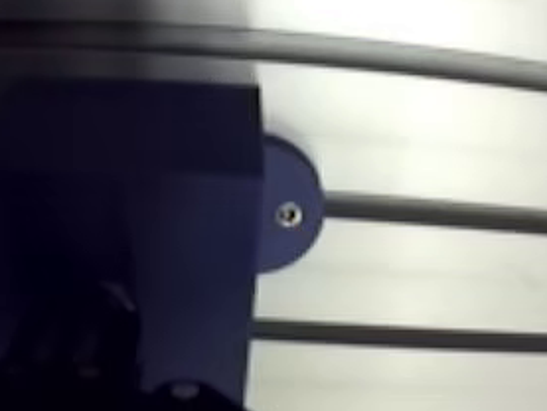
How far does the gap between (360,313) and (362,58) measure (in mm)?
88

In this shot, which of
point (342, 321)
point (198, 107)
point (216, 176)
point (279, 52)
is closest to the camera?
point (216, 176)

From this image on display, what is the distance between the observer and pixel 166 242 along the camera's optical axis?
0.557 feet

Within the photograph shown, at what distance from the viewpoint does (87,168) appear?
162mm

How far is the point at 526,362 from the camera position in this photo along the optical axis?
10.80 inches

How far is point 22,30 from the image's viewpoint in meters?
0.22

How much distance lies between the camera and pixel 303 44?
226mm

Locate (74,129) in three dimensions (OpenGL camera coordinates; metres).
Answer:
(-0.049, 0.019, -0.183)

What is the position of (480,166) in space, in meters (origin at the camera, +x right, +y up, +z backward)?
(0.067, 0.013, -0.238)

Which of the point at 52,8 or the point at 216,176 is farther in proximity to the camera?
the point at 52,8

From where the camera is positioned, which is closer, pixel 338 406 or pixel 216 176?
pixel 216 176

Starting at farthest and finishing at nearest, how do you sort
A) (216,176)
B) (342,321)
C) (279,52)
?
(342,321) → (279,52) → (216,176)

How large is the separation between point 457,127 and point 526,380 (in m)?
0.11

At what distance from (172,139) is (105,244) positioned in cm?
3.1

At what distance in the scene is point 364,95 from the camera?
0.23 metres

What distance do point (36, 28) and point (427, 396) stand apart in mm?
192

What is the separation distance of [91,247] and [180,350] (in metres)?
0.03

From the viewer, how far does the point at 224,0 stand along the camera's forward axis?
0.21 meters

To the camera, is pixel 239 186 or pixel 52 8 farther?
pixel 52 8

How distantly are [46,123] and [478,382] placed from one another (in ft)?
0.61

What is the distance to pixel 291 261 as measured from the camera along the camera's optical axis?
23.9cm

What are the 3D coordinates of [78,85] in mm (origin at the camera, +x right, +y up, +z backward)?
(-57, 35, -214)

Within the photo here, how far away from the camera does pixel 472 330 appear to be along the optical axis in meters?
0.28
